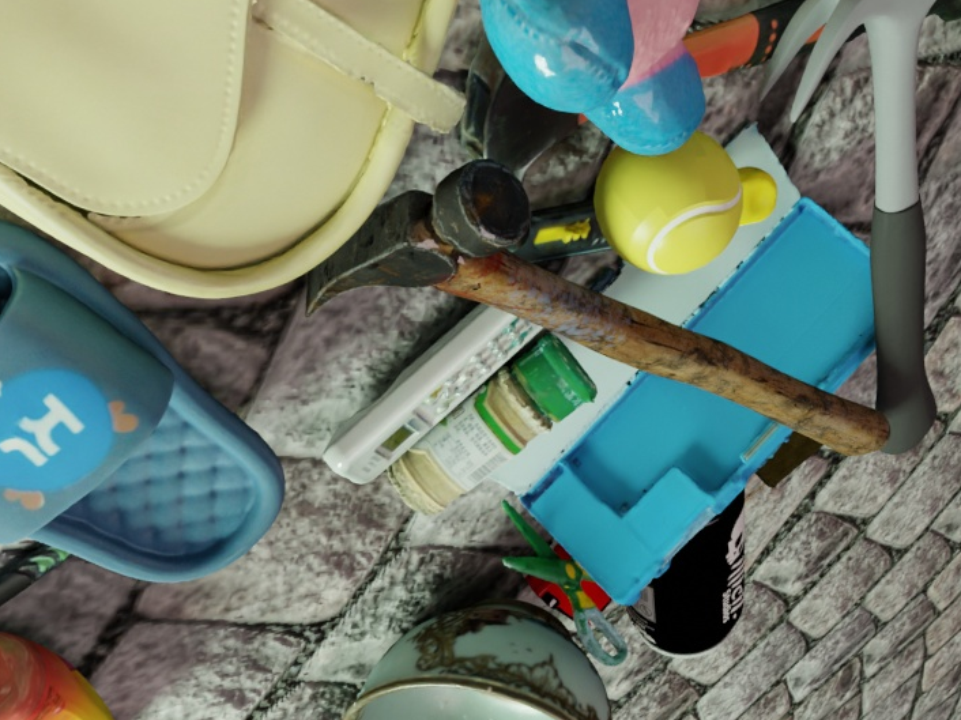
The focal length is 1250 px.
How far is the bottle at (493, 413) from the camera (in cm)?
63.1
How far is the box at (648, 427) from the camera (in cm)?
68.4
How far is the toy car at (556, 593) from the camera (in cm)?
81.6
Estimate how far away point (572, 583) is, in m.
0.73
